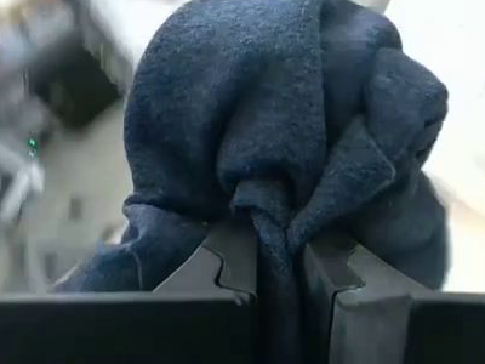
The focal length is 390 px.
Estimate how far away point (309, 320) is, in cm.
6.9
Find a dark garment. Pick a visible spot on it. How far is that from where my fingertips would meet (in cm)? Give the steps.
Where the fingertips would meet: at (269, 217), depth ≈ 11.0 cm
Dark garment: at (285, 111), depth ≈ 9.1 cm
Forward = object depth − fingertip depth = 9.1 − 11.0 = -1.9 cm
Right of the fingertips ≈ 0.2 cm
Down from the fingertips ≈ -2.8 cm
Straight-line distance = √(forward² + right² + down²) = √((-1.9)² + 0.2² + (-2.8)²) = 3.4 cm
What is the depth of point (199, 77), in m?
0.10
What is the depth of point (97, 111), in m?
2.68
